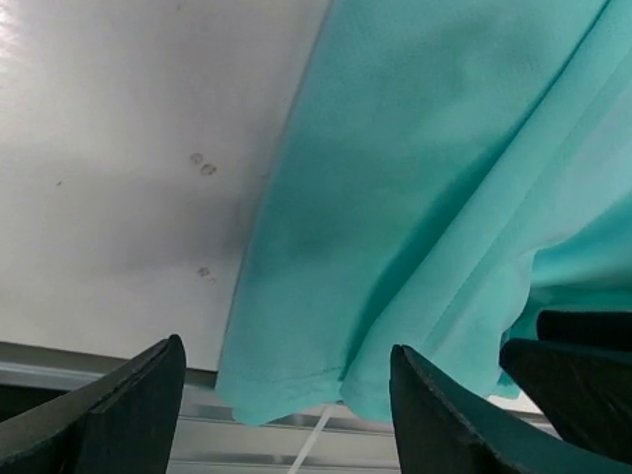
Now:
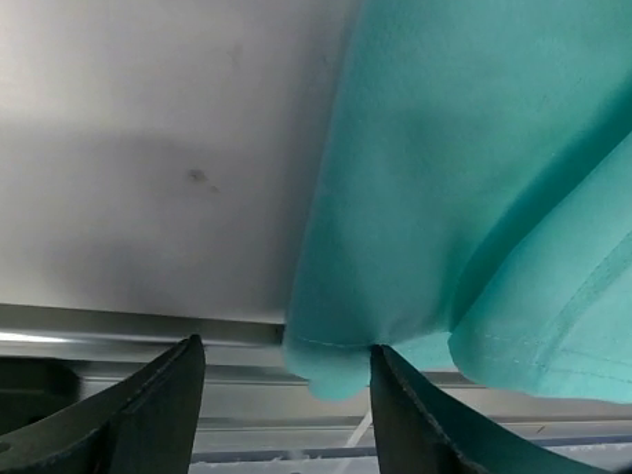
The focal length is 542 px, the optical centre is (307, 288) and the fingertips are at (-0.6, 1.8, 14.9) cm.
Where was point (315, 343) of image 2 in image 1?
[245, 381]
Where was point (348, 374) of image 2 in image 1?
[270, 408]
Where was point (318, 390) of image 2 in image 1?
[250, 423]
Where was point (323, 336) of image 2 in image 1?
[251, 375]
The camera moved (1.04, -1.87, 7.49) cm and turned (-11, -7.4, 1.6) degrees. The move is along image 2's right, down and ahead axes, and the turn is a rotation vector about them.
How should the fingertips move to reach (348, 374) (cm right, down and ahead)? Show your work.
Match in image 1: (270, 408)
Lens distortion: small
Without the rotation = (270, 408) rotated by (11, 7.4, -1.6) degrees = (342, 302)
Shift in y = 302 - 374 = -72 px
Pixels from centre = 302 - 288 = 14 px
Depth = (focal length × move down - pixels from centre × move ahead) / shift = (542 × (-1.87) - 14 × 7.49) / (-72) = (-1013.54 - 104.86) / (-72) = -1118.4 / (-72) = 15.5 cm
Right of the camera = (x - centre x) × depth / focal length = (348 - 307) × 15.5 / 542 = 1.2 cm
Down from the camera = (y - centre y) × depth / focal length = (374 - 288) × 15.5 / 542 = 2.5 cm
Offset = (right, down, depth) - fingertips = (1.2, 2.5, 15.5) - (-0.6, 1.8, 14.9) = (1.8, 0.7, 0.6) cm
Between the fingers? yes
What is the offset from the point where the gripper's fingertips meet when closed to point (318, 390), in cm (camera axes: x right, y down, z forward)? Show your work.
Match in image 1: (250, 423)
Lens distortion: small
Without the rotation = (250, 423) rotated by (11, 7.4, -1.6) degrees = (323, 316)
Shift in y = 316 - 390 = -74 px
Pixels from centre = 316 - 288 = 28 px
Depth = (focal length × move down - pixels from centre × move ahead) / shift = (542 × (-1.87) - 28 × 7.49) / (-74) = (-1013.54 - 209.72) / (-74) = -1223.26 / (-74) = 16.5 cm
Right of the camera = (x - centre x) × depth / focal length = (318 - 307) × 16.5 / 542 = 0.3 cm
Down from the camera = (y - centre y) × depth / focal length = (390 - 288) × 16.5 / 542 = 3.1 cm
Offset = (right, down, depth) - fingertips = (0.3, 3.1, 16.5) - (-0.6, 1.8, 14.9) = (0.9, 1.3, 1.6) cm
Between the fingers? no
